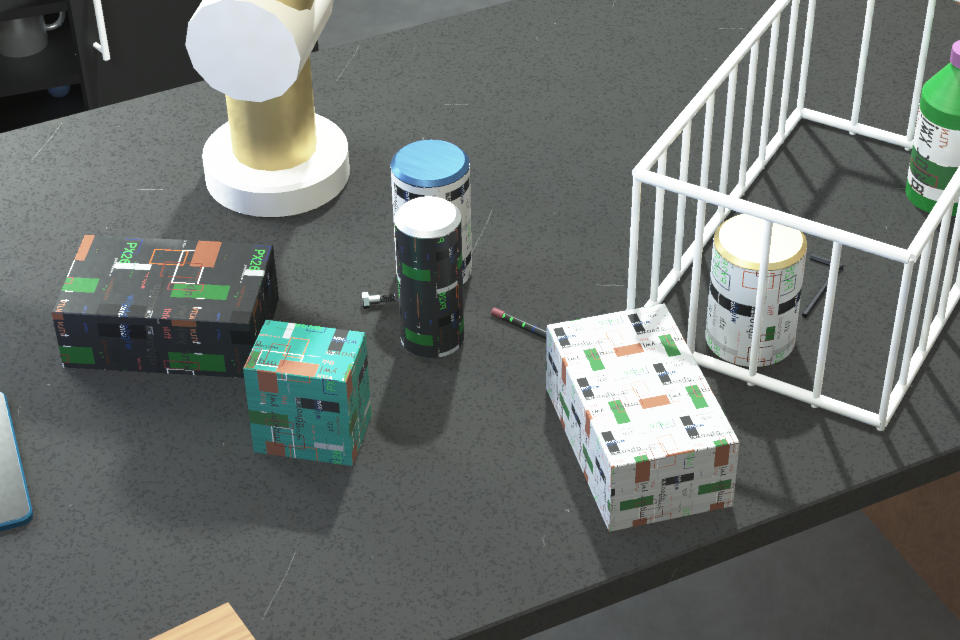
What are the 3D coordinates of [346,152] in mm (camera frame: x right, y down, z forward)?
(-123, -154, 1714)

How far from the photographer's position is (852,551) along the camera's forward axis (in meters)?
2.421

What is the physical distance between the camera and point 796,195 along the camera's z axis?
5.599 ft

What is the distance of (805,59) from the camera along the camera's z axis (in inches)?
69.16

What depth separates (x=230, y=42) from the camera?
1584 millimetres

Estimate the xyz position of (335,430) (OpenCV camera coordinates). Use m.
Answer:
(-0.111, 0.085, 1.423)

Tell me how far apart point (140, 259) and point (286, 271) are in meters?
0.140

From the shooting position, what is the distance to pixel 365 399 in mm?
1459

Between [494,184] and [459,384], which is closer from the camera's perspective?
[459,384]

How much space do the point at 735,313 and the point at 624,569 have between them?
0.818 ft

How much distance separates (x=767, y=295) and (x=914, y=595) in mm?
1017

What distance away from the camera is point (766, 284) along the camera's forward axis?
4.803ft

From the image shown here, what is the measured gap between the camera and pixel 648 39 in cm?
191.5

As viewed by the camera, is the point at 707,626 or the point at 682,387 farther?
the point at 707,626

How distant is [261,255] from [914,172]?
594 mm

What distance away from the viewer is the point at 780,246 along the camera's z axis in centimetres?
147.1

